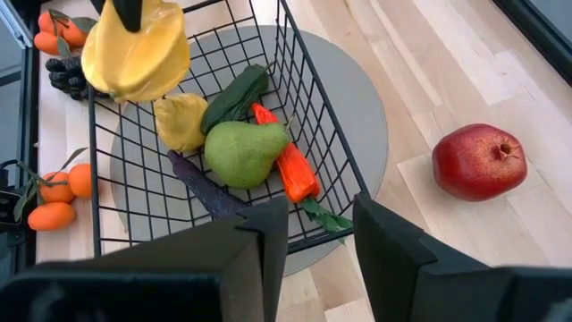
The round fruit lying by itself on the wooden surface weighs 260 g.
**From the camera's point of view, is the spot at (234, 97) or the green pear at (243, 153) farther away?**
The spot at (234, 97).

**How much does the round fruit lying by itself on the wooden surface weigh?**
260 g

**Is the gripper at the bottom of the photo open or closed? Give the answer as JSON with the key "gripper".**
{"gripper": "open"}

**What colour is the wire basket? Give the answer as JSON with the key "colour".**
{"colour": "black"}

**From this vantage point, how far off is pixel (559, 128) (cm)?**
33.7 cm.

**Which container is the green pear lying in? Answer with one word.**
Basket

